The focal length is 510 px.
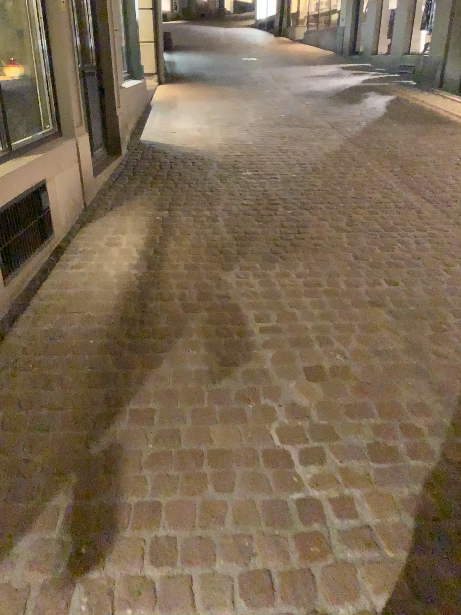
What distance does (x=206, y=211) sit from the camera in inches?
141

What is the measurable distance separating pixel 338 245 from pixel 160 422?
1.81 meters

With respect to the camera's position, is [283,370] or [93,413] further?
[283,370]

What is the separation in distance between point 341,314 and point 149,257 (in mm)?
1158

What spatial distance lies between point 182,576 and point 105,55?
4.27m

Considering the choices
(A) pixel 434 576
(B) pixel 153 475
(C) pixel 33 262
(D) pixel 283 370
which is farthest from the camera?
(C) pixel 33 262

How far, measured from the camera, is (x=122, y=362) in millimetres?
2066

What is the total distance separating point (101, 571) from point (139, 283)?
5.15 feet

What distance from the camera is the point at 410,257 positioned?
9.88 feet

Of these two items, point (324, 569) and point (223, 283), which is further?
point (223, 283)

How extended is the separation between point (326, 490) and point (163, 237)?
202 cm

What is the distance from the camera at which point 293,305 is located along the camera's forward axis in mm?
2494

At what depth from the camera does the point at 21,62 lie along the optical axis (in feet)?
8.74

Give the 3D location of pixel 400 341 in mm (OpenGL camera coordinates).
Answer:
(751, -177, -2236)

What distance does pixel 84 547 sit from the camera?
1.35 meters

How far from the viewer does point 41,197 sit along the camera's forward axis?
2.74m

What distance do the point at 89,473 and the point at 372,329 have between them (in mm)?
1374

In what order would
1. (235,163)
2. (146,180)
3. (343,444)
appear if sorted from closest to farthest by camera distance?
(343,444)
(146,180)
(235,163)

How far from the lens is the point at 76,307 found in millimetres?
2439

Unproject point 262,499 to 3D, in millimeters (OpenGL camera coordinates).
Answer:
(95, -585, -1503)

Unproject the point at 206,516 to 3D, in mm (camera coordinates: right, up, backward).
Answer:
(-65, -610, -1445)

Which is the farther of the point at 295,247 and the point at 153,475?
the point at 295,247

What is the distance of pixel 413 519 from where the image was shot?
146 centimetres
